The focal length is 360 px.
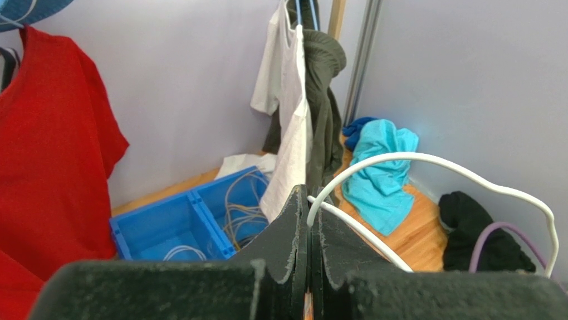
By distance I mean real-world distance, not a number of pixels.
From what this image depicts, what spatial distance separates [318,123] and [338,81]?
0.546 meters

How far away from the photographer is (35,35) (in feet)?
1.536

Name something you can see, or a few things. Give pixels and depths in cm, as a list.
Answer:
- red shirt (27,172): 42.3 cm
- blue bin (152,234): 75.2 cm

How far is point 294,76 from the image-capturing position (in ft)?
2.102

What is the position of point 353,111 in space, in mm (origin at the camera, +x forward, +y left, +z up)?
(1128, -222, 152)

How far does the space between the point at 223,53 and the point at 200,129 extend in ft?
0.611

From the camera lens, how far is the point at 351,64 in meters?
1.035

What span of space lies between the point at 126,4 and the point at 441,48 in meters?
0.671

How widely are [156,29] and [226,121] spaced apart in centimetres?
28.0

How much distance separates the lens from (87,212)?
61.8 cm

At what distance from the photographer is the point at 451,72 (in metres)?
0.824

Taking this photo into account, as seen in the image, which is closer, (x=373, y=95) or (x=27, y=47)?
(x=27, y=47)

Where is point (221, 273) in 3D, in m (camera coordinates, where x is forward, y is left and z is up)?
(0.033, 0.006, -0.010)

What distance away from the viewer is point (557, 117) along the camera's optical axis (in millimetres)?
664

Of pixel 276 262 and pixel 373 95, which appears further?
pixel 373 95

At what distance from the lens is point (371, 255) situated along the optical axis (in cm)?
8.1

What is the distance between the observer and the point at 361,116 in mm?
1119

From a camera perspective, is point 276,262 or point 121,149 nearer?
point 276,262
